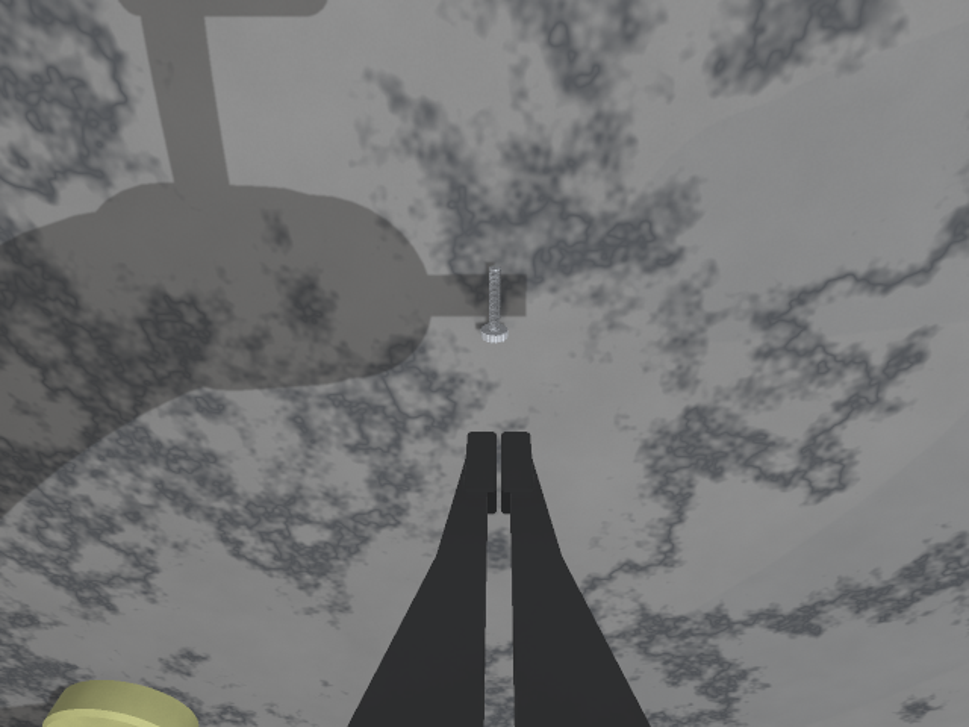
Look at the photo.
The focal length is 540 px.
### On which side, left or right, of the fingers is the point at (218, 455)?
Left.

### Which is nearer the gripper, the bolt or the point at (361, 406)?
The bolt.

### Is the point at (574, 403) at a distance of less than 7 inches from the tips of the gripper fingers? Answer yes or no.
Yes.

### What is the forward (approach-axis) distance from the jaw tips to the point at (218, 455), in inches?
3.0 inches.

